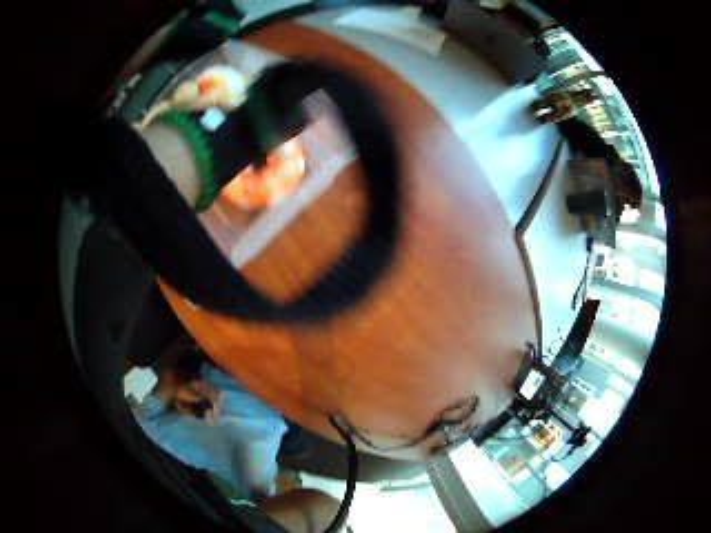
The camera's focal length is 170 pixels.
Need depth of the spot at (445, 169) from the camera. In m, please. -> 0.230 m from the camera.
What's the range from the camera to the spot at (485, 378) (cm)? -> 31.4 cm from the camera.
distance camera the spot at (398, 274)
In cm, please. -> Roughly 23.7 cm.
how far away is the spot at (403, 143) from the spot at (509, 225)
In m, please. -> It's about 0.260 m.
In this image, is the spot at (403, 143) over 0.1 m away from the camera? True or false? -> True
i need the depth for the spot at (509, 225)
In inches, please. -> The spot at (509, 225) sits about 10.2 in away.
